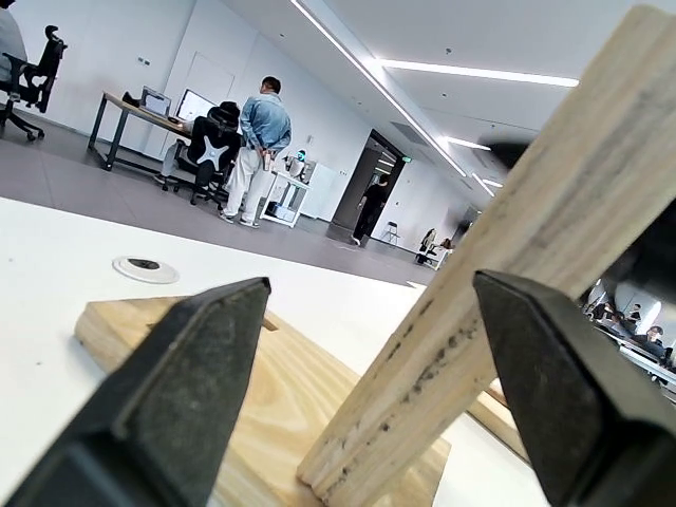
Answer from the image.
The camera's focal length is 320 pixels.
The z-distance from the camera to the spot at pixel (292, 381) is 22.0 centimetres.
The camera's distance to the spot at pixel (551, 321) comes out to 6.2 centimetres.
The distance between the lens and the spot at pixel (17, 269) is 24.3 centimetres.
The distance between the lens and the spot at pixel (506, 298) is 7.7 centimetres.
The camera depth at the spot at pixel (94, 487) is 4.2 centimetres.
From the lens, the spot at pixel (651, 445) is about 4.6 centimetres away.
